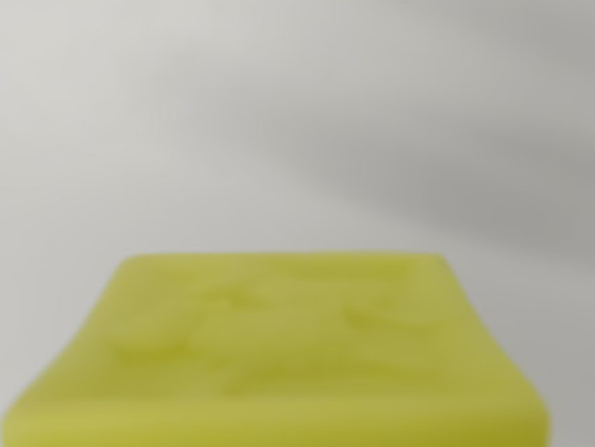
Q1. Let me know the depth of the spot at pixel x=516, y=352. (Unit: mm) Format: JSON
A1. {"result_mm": 374}

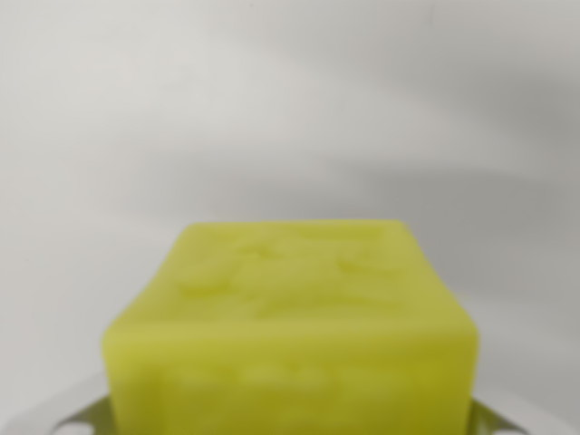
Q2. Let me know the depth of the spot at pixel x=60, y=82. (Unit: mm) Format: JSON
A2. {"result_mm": 198}

